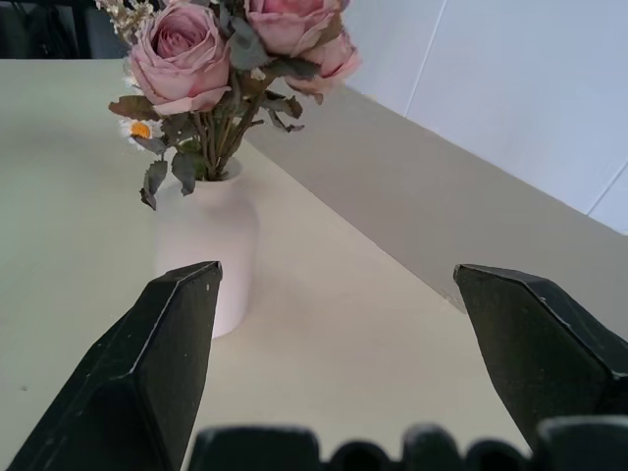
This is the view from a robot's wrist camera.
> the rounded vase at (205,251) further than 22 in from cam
No.
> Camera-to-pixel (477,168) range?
Somewhere near 28.2 in.
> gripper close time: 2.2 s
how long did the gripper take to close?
2.2 s
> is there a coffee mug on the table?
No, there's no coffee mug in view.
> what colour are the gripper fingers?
The gripper fingers are black.
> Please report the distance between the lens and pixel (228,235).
Maybe 10.0 in.
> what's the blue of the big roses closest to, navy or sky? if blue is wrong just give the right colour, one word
Pink
